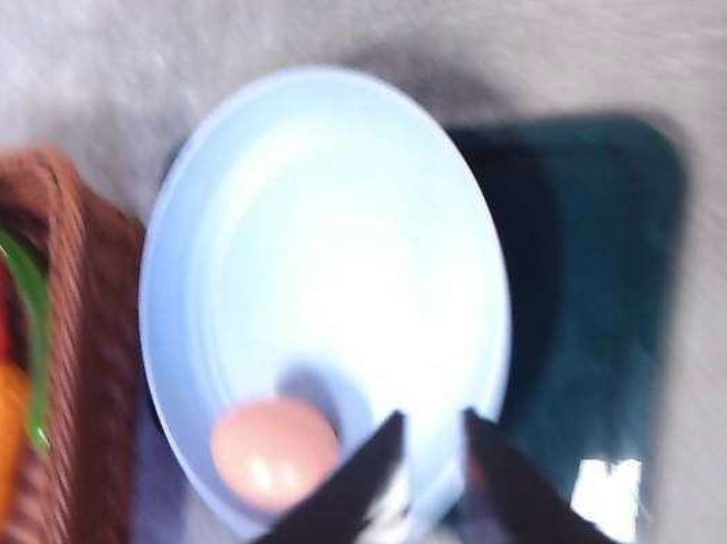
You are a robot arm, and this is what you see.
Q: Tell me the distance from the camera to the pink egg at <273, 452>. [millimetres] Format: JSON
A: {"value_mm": 246}
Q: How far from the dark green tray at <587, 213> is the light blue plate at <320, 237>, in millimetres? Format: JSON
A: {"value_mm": 120}
